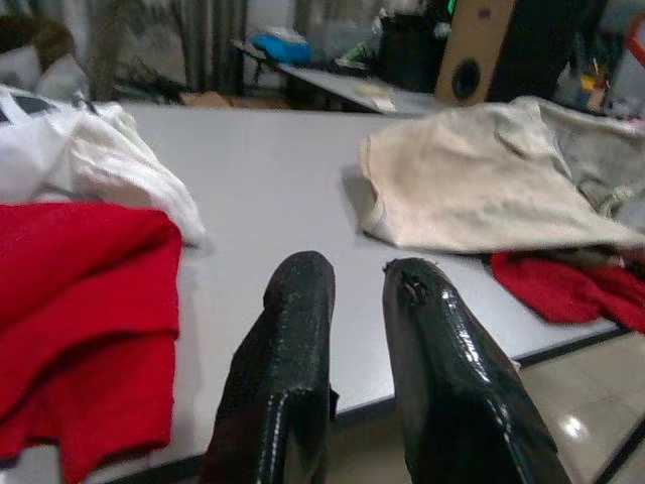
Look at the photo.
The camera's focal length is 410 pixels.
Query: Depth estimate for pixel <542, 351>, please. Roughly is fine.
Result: I'd estimate 27 cm.
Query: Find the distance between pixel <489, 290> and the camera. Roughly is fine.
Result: Maybe 32 cm.
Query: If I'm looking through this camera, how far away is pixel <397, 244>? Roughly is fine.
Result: Around 36 cm.
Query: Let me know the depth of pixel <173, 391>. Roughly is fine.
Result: About 19 cm from the camera.
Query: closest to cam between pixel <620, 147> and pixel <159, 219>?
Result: Pixel <159, 219> is closer.
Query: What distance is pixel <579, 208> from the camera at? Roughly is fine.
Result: That's 39 cm.
